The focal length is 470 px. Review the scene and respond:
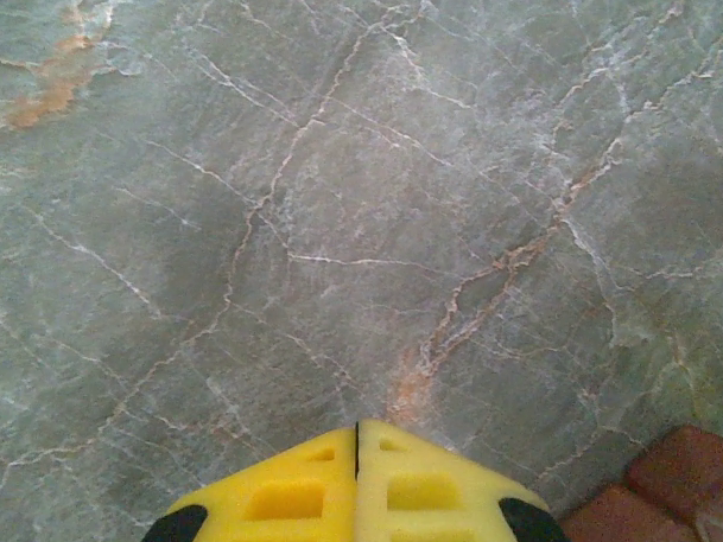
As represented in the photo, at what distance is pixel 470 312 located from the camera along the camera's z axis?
0.383 ft

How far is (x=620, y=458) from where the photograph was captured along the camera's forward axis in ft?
0.438

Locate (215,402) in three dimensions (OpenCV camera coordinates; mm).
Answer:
(-32, 29, 101)

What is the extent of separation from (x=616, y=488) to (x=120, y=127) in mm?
154

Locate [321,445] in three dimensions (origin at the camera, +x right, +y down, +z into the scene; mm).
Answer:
(-7, 29, 77)

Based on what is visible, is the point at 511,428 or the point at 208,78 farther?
the point at 511,428

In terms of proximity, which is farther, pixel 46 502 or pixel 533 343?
pixel 533 343

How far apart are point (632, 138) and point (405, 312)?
0.079 meters

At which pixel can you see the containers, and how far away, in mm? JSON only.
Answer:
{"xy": [678, 486], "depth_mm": 119}

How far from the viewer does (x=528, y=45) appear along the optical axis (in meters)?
0.116

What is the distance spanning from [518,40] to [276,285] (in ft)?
0.275

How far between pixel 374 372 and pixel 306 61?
7.2 cm

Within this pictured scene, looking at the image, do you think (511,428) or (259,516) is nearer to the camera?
(259,516)

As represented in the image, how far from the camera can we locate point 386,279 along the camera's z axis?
0.361ft

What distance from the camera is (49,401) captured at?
0.303ft

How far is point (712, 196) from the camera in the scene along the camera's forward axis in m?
0.136

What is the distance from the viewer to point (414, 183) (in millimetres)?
110

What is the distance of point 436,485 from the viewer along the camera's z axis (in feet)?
0.216
